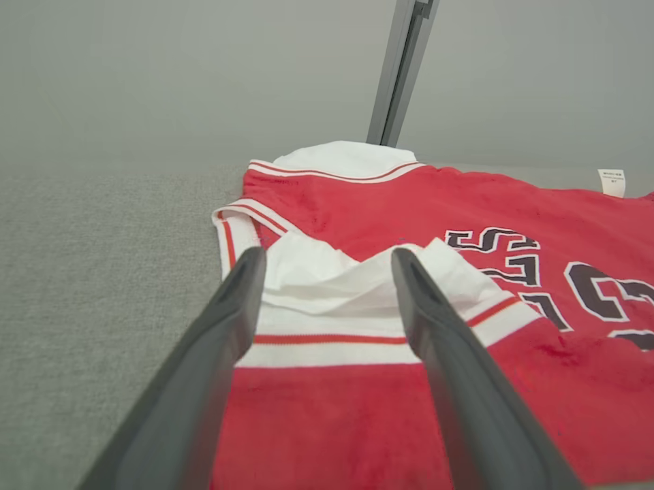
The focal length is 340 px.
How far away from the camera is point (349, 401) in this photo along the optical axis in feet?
0.448

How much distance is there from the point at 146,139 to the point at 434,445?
0.585 metres

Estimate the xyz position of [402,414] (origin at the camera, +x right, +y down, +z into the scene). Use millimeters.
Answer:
(31, 69, 136)

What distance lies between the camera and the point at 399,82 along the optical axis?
55.8 centimetres

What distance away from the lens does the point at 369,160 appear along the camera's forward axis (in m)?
0.310

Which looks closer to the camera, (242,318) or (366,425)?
(242,318)

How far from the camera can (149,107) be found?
0.509 m

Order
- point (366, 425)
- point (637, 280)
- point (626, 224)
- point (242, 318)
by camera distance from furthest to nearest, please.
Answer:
point (626, 224), point (637, 280), point (366, 425), point (242, 318)

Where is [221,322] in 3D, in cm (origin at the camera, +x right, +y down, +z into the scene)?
(-2.4, 1.8, 7.7)

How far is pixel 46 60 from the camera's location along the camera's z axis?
0.444 m

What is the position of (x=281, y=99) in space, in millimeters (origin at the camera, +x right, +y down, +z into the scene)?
(-72, -235, 531)

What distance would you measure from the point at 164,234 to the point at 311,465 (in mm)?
155

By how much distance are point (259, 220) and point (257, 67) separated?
0.382 m

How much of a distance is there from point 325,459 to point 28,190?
0.265m

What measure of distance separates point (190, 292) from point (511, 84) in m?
0.649

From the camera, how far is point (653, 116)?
0.663 m

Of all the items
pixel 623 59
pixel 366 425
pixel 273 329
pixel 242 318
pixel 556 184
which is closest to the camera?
pixel 242 318

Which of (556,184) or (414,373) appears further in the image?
(556,184)

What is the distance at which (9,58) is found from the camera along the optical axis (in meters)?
0.434

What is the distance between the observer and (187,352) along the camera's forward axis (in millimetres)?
69

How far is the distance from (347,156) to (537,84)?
499 mm

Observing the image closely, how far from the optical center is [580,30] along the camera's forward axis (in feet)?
1.722

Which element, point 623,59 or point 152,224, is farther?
point 623,59
